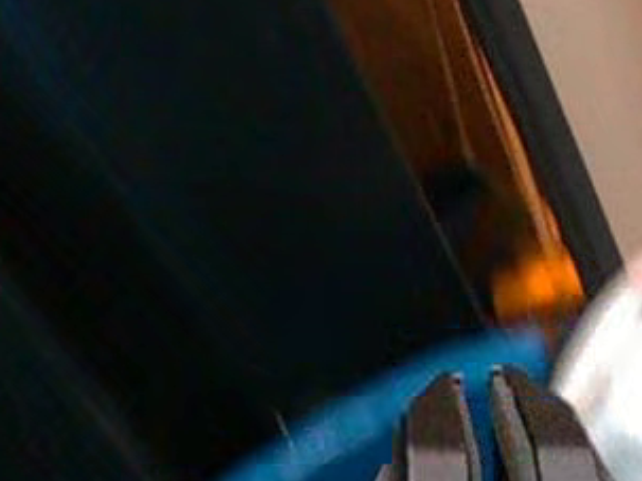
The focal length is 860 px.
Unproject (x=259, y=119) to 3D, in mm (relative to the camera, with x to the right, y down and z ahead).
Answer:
(-20, -41, 299)

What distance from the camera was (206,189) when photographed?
29.8cm

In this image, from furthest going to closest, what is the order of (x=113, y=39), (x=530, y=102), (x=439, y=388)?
1. (x=530, y=102)
2. (x=113, y=39)
3. (x=439, y=388)

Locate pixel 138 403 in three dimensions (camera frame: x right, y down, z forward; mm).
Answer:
(-63, 57, 302)

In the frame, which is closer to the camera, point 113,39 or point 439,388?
point 439,388

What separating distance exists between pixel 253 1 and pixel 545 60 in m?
0.397

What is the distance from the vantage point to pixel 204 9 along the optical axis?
0.287 meters

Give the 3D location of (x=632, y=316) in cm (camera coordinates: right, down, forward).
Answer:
(7.9, 1.9, 21.0)

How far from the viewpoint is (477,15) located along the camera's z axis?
1.952 ft

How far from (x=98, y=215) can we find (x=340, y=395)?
0.365ft

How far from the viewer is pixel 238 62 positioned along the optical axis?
0.961 feet

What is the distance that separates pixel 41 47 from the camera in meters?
0.276

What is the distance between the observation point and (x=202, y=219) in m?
0.300

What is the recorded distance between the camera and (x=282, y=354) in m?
0.317

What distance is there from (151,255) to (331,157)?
0.071m

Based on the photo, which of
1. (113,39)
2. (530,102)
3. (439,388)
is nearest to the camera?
(439,388)

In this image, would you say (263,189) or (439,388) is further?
(263,189)

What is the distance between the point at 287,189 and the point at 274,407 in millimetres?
81

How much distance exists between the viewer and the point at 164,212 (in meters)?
0.296

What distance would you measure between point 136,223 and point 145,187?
1.2cm

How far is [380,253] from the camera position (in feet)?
1.052

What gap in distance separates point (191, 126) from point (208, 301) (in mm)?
61
